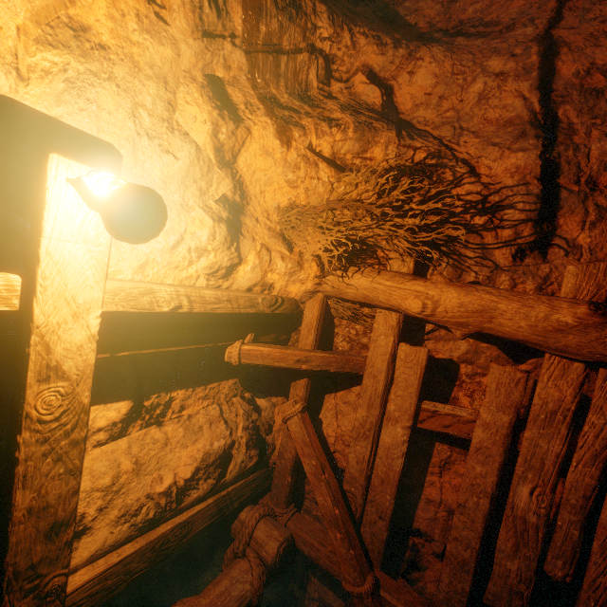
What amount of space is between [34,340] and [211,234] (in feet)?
4.46

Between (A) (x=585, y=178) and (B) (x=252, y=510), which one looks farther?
(B) (x=252, y=510)

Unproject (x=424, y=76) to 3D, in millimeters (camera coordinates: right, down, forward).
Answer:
(1127, -2117, 2828)

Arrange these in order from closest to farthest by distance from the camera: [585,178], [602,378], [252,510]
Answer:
[602,378] → [585,178] → [252,510]

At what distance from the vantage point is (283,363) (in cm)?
283

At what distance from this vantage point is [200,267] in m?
2.45

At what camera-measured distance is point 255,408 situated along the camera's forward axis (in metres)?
3.32

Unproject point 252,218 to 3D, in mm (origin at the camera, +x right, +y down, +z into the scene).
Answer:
(-459, -768, 2746)

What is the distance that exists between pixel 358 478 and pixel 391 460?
0.41 metres

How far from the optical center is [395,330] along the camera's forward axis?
9.14 feet

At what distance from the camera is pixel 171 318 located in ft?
7.66

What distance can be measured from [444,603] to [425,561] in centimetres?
41

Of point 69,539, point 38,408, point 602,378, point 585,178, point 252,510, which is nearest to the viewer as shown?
point 38,408

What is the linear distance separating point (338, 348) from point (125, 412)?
211 centimetres

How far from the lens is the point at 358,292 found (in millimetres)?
2723

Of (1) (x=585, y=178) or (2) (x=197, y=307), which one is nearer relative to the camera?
(2) (x=197, y=307)

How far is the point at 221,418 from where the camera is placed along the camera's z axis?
9.70 ft

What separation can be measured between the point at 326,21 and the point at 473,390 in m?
3.58

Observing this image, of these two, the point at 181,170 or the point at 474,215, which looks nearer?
the point at 181,170

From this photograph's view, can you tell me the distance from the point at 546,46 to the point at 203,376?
4.10 meters

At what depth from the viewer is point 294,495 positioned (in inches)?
131

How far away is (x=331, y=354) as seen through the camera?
2.99m

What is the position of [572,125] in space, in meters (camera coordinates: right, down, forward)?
(2.20, -1.46, 2.48)
